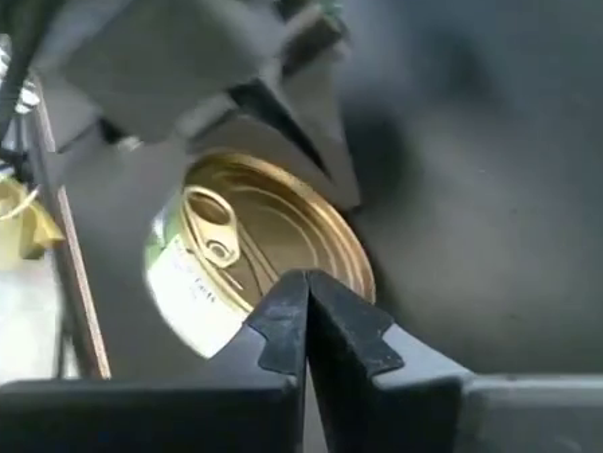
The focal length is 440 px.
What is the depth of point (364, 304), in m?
0.083
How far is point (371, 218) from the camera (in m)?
0.204
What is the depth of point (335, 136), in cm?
18.0
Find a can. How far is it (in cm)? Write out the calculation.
Location: (246, 226)
Edge pixels: (146, 276), (338, 213)
Apparent size = sqrt((338 - 146)**2 + (276 - 213)**2) = 202 px
Actual size ~ 8.6 cm
Distance from the camera = focal length * actual size / apparent size = 440 * 8.6 / 202 = 18.7 cm
